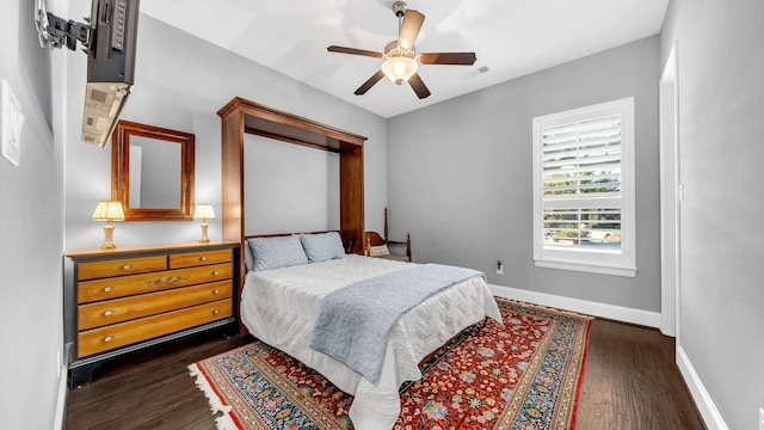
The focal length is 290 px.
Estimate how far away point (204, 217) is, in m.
2.762
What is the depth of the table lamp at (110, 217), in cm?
223.8
